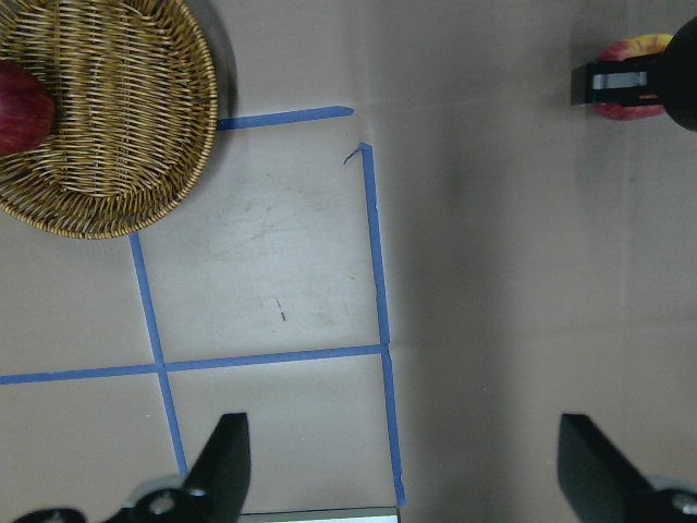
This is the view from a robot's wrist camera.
The camera is separated from pixel (607, 323) by 0.50 m.
From the viewpoint of this photo, pixel (624, 202) is 0.47 m away.
Out of pixel (120, 214) and pixel (284, 498), closest to the camera is pixel (120, 214).
The camera is separated from pixel (110, 452) by 0.55 m.
In camera coordinates, pixel (583, 205) has a depth of 0.47 m.
The camera depth at pixel (43, 379) is 0.53 m.
